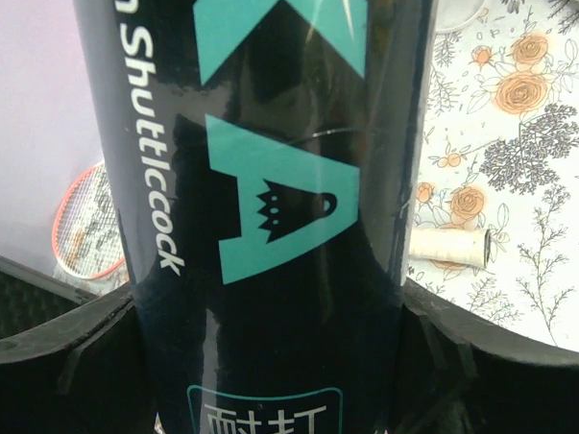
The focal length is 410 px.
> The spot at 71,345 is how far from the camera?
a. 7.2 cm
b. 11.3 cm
a
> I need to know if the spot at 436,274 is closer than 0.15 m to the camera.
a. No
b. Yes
a
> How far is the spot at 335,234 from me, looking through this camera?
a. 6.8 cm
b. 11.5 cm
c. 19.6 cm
a
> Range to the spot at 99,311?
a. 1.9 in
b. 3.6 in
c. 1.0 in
b
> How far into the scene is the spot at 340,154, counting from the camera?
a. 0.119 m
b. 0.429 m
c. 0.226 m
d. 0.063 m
d
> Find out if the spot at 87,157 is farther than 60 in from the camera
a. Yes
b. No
b
